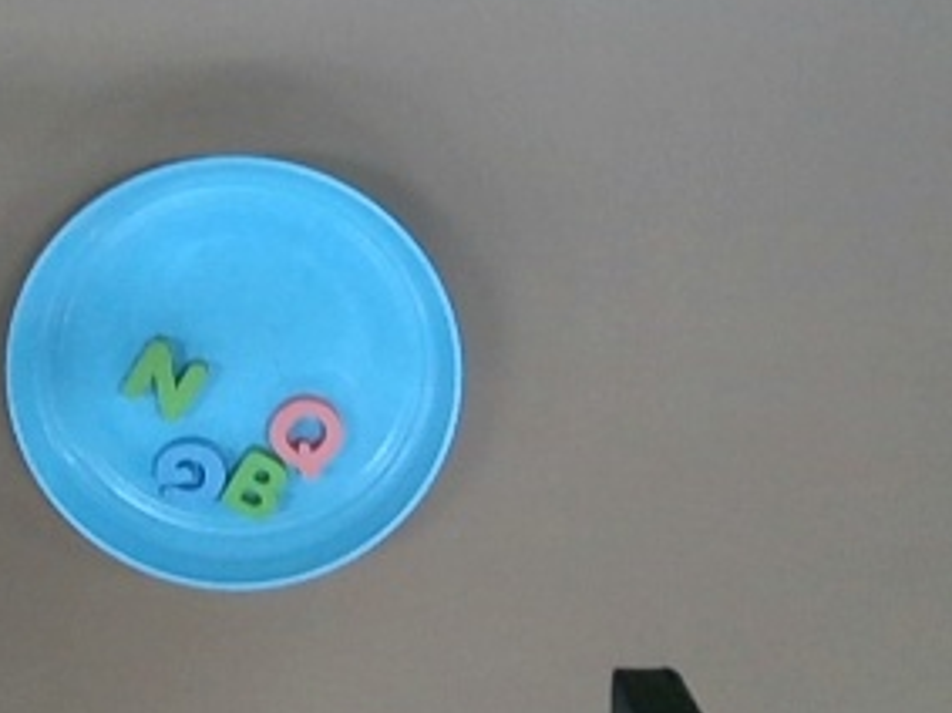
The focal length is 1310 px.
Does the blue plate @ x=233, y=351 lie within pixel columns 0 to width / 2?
Yes.
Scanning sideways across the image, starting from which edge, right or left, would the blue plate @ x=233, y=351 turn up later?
Right.
